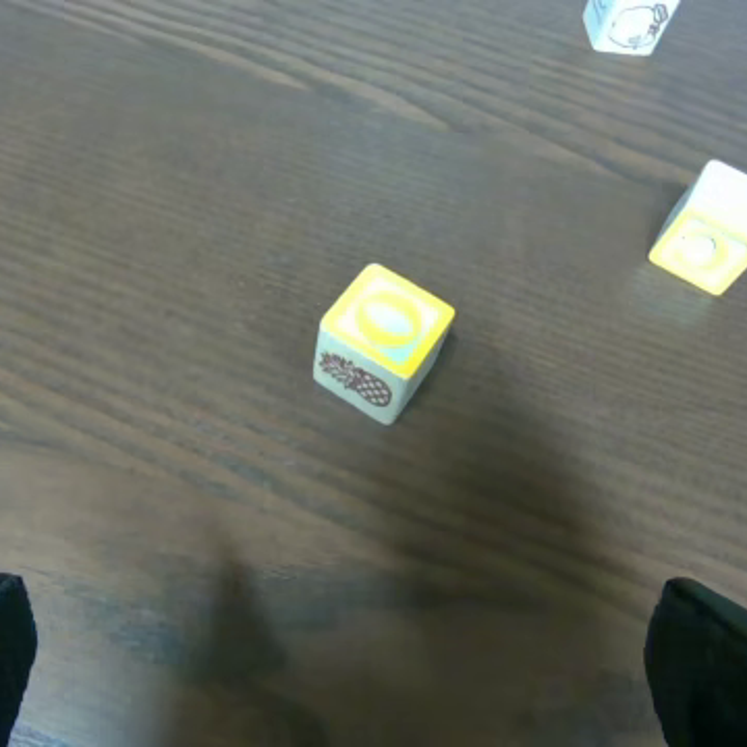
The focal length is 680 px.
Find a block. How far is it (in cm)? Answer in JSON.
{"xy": [386, 320], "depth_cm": 19.2}
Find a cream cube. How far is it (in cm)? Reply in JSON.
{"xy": [613, 34], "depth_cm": 31.7}
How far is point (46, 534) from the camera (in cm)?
18.2
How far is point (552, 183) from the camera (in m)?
0.273
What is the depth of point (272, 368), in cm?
21.5
